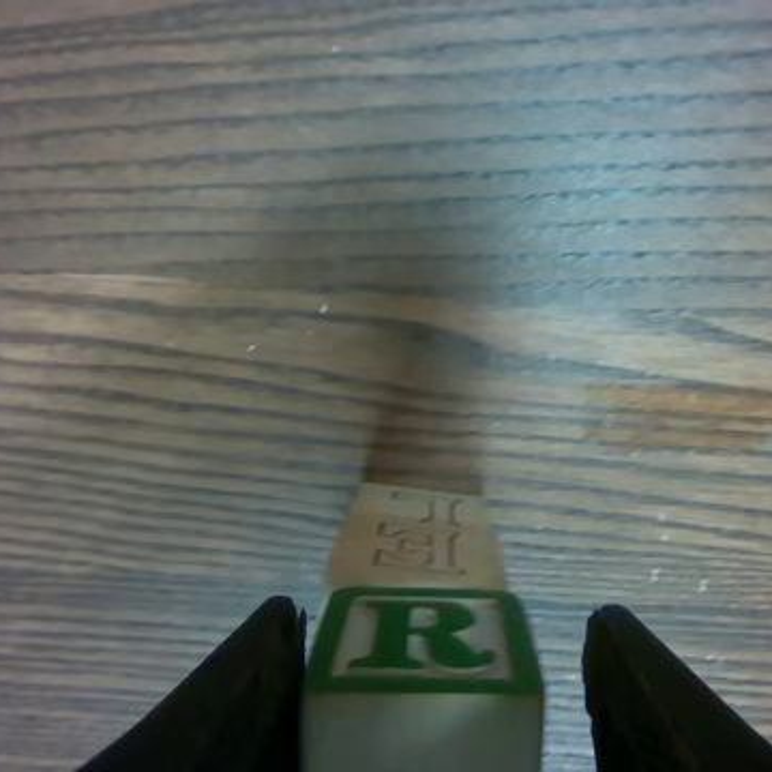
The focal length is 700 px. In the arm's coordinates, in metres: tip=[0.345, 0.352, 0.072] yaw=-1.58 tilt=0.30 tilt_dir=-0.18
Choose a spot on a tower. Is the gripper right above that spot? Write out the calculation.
Tower: pixel (421, 535)
Where the gripper would land: (462, 638)
Error right in the picture ≈ -0.006 m
Error up in the picture ≈ 0.000 m
Picture right, in the arm's axes = (cos(yaw), sin(yaw)) = (cos(-1.58), sin(-1.58)) = (-0.009, -1.000)
Picture up, in the arm's axes = (-sin(yaw), cos(yaw)) = (1.000, -0.009)
Move = error right × picture right + error up × picture up = -0.006 × (-0.009, -1.000) + 0.000 × (1.000, -0.009) = (0.000, 0.006) m
Target = tip + move = (0.345, 0.352) + (0.000, 0.006) = (0.345, 0.358) m
Length of the move = √(0.000² + 0.006²) = 0.006 m
Lined up (within 0.02 m)? 0.006 < 0.02, so yes
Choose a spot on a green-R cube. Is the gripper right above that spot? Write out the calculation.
Green-R cube: pixel (421, 640)
Where the gripper would land: (462, 638)
Error right in the picture ≈ -0.006 m
Error up in the picture ≈ 0.000 m
Picture right, in the arm's axes = (cos(yaw), sin(yaw)) = (cos(-1.58), sin(-1.58)) = (-0.009, -1.000)
Picture up, in the arm's axes = (-sin(yaw), cos(yaw)) = (1.000, -0.009)
Move = error right × picture right + error up × picture up = -0.006 × (-0.009, -1.000) + 0.000 × (1.000, -0.009) = (0.000, 0.006) m
Target = tip + move = (0.345, 0.352) + (0.000, 0.006) = (0.345, 0.358) m
Length of the move = √(0.000² + 0.006²) = 0.006 m
Lined up (within 0.02 m)? 0.006 < 0.02, so yes
